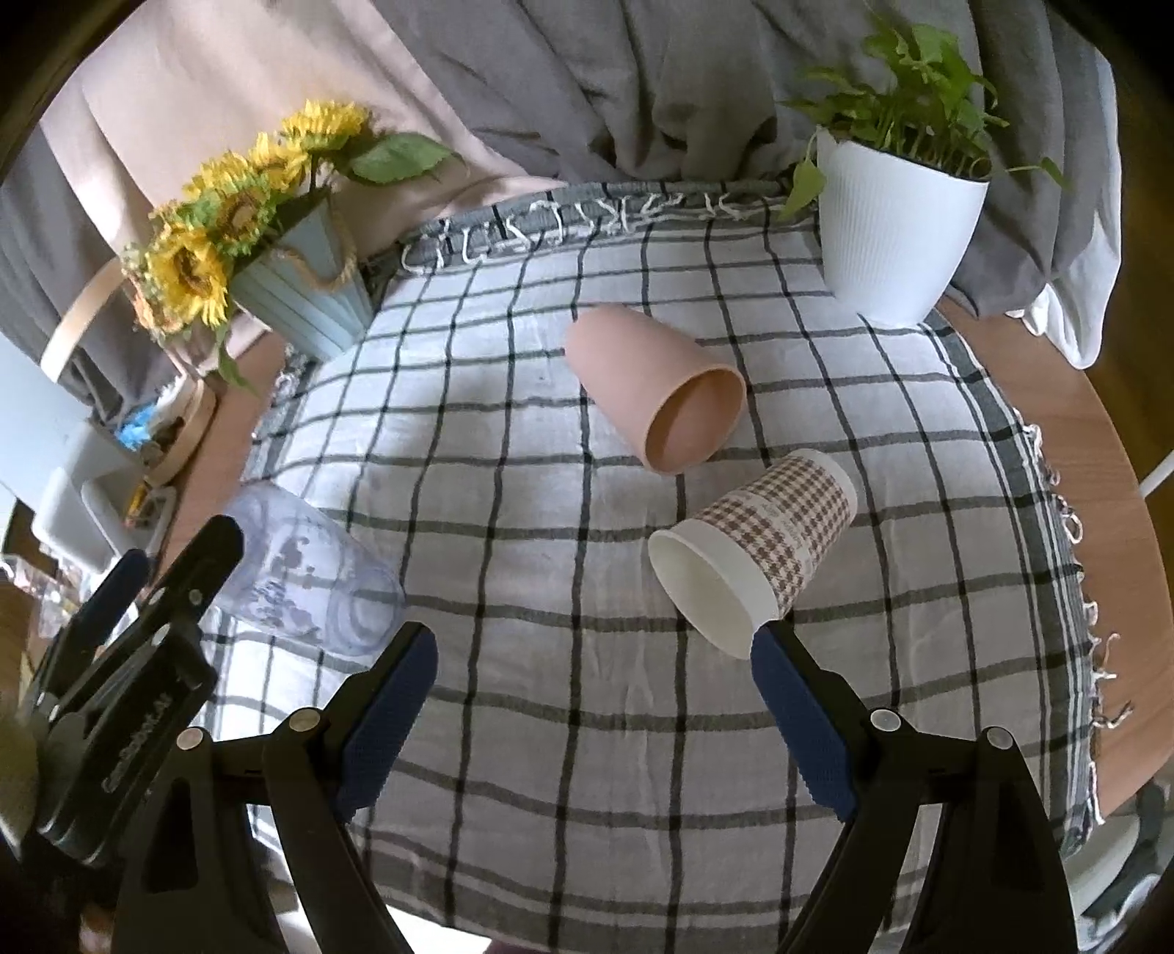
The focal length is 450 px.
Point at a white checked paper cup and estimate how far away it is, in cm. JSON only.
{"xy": [735, 564], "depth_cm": 16.8}
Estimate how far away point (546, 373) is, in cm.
33.5
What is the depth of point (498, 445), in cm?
30.9
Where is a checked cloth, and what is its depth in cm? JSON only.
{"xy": [596, 783], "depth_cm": 19.6}
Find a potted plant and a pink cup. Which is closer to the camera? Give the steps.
Potted plant: pixel (899, 180), depth ≈ 18.1 cm
Pink cup: pixel (621, 359), depth ≈ 24.2 cm
Comparison: 18.1 < 24.2
Closer: potted plant
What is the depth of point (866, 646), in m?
0.199
